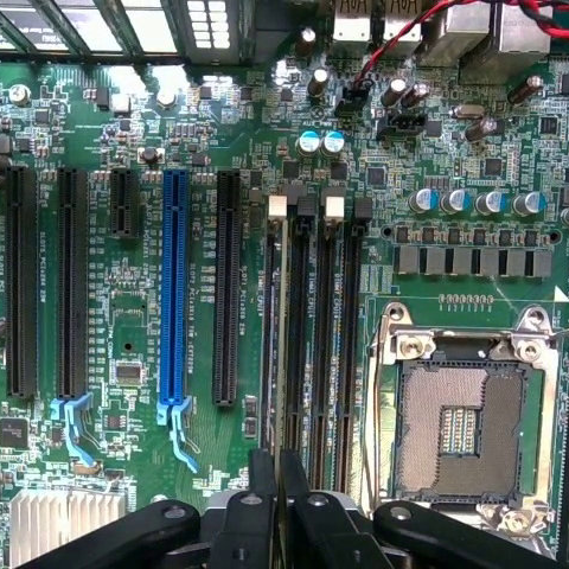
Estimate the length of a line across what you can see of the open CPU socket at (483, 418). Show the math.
Real size ≈ 7.8 cm
Endpoints: (365, 413), (555, 422)
Size in the image = sqrt((555 - 365)^2 + (422 - 413)^2) = 190 px
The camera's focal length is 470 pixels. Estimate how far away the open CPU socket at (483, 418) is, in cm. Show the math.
Depth = focal length * real size / size in the image = 470 * 7.8 / 190 = 19.3 cm
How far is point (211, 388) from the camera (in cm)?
19.1
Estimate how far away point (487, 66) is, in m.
0.168
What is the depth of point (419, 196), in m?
0.178
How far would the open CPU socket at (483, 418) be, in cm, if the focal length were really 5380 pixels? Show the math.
Depth = focal length * real size / size in the image = 5380 * 7.8 / 190 = 220.9 cm
